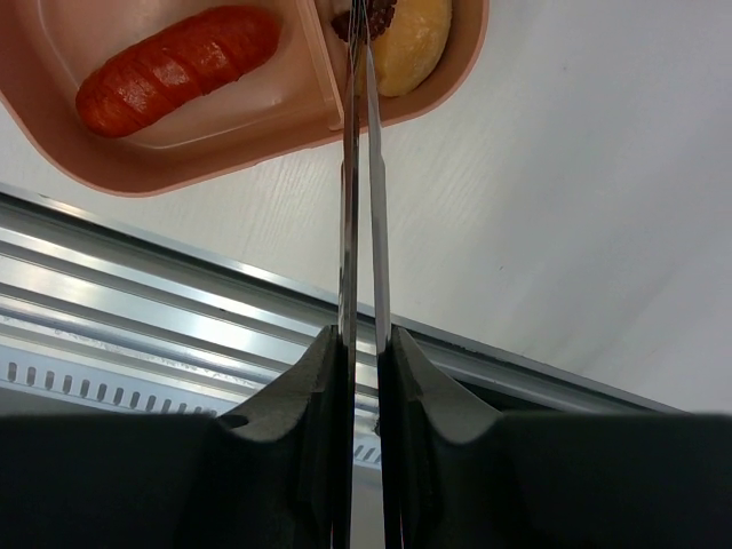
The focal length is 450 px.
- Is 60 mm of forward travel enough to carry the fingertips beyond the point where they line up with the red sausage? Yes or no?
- No.
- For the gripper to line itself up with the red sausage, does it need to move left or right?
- Left.
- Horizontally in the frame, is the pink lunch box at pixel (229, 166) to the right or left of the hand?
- Left.
